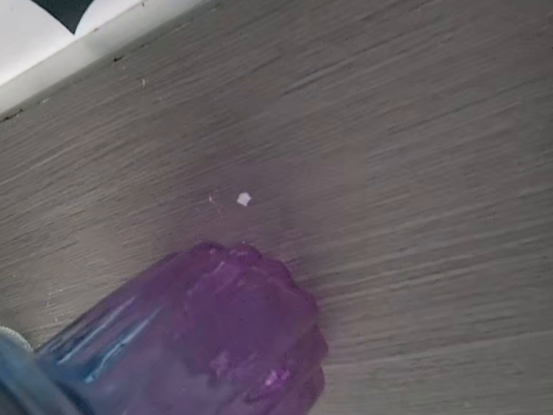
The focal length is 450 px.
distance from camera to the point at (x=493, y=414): 247 millimetres.
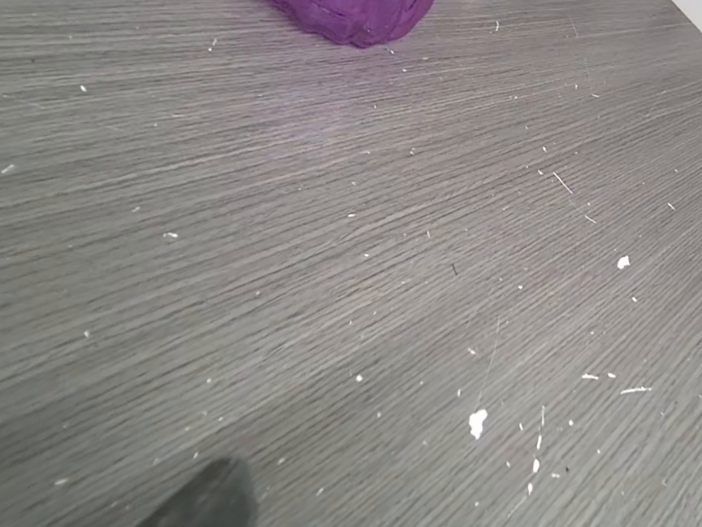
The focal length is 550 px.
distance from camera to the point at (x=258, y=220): 238 millimetres.
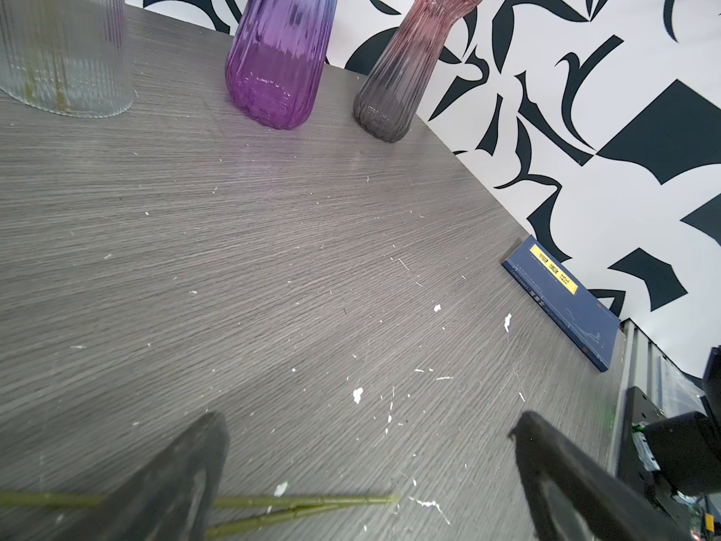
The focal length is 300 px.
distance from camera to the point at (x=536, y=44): 561 millimetres.
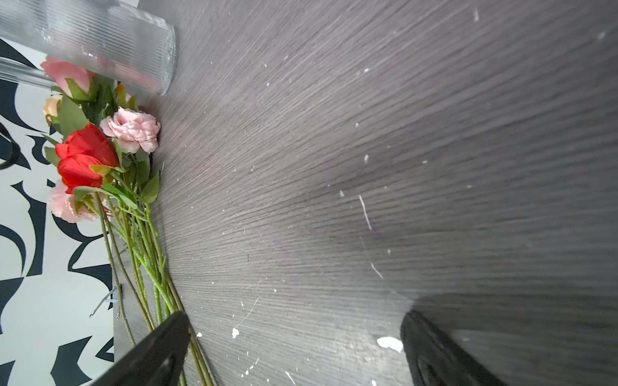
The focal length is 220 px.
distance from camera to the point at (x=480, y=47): 84 millimetres.
